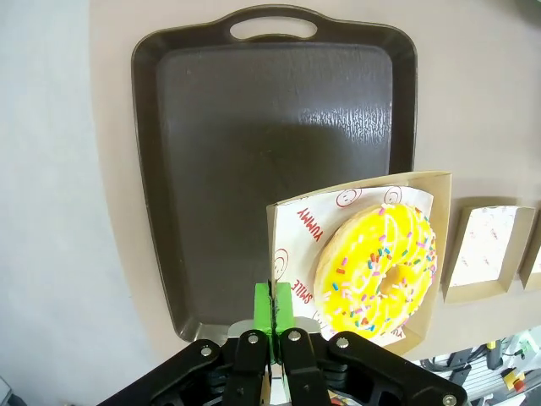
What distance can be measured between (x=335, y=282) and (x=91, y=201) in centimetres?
141.0

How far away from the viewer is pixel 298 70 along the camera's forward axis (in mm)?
289

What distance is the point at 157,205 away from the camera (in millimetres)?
330

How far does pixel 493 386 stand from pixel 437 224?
1074 mm

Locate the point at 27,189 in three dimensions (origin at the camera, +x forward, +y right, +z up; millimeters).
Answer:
(1242, -1263, 90)

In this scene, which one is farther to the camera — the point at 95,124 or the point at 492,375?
the point at 492,375

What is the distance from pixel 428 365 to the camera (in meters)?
0.645

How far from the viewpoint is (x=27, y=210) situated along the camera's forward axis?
129.0 centimetres

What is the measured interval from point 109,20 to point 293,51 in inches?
8.43

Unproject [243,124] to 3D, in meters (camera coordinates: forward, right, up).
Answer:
(0.310, -0.027, 0.086)

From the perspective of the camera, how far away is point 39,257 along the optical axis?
4.591 ft

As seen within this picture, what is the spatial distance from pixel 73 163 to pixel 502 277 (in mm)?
1534

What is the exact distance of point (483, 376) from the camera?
703 mm

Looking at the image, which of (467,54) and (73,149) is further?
(73,149)

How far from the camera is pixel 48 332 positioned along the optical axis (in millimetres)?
1622

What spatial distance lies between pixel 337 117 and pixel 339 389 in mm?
270

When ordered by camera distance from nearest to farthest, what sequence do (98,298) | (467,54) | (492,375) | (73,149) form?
1. (467,54)
2. (492,375)
3. (73,149)
4. (98,298)

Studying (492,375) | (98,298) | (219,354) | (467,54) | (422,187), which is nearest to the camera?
(219,354)

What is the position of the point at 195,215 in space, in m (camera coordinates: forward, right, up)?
(0.348, -0.085, -0.009)

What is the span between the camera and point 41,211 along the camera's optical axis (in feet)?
4.244

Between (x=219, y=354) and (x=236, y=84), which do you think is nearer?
(x=219, y=354)

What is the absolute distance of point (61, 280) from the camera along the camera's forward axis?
4.756 feet

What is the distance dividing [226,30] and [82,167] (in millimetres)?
1234
